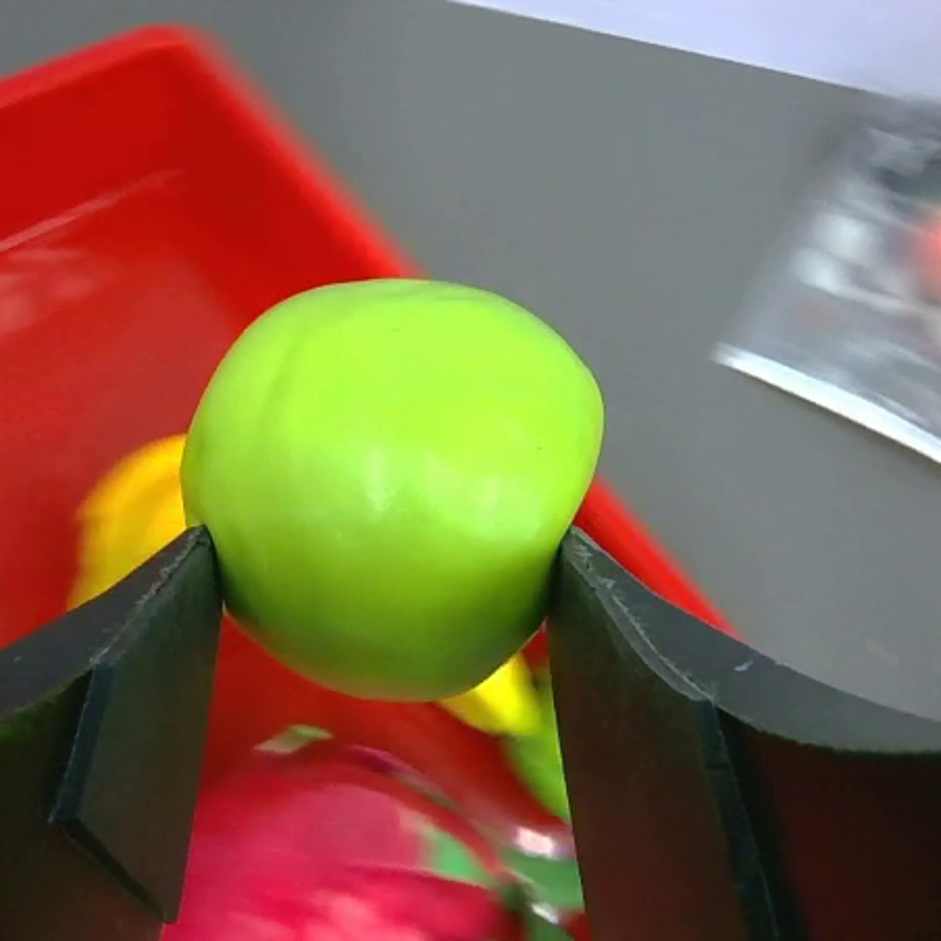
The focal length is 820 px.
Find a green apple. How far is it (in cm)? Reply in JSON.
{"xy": [400, 484], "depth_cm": 12.0}
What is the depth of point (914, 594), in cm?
40.3
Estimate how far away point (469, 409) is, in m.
0.125
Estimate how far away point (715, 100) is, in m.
0.535
